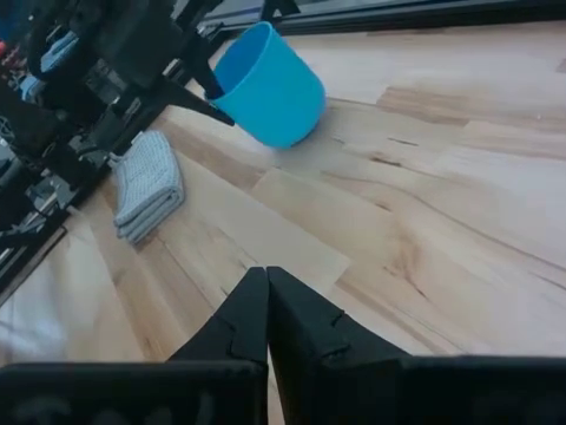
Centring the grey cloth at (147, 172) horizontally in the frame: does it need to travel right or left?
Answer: right
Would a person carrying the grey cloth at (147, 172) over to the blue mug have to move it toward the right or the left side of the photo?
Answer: right
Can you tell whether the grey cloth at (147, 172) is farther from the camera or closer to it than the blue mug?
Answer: farther
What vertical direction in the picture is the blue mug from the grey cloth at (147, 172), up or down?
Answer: up
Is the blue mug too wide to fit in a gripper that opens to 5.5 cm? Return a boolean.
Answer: True
